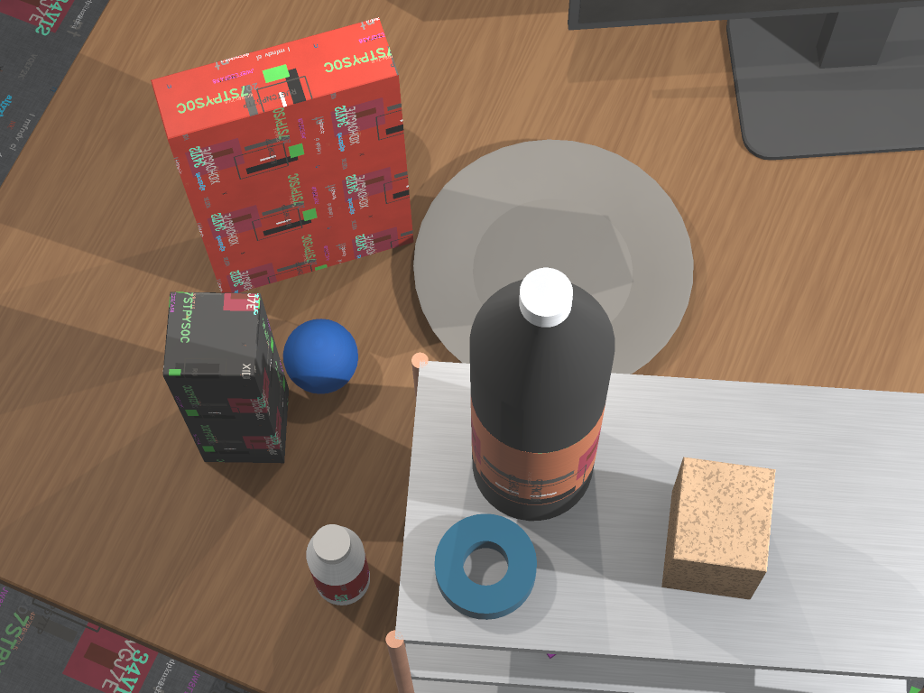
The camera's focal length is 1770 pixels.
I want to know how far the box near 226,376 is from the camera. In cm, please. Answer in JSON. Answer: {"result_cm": 137}
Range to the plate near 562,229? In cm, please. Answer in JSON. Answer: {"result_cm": 165}
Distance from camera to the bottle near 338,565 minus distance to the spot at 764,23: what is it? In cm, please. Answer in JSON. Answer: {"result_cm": -29}
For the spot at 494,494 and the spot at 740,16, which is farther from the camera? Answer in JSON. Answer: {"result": "spot at 740,16"}
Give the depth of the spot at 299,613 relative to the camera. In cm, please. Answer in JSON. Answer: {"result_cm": 152}
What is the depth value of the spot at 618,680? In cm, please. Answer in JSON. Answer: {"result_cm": 136}
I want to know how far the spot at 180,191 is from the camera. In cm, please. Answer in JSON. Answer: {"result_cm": 167}
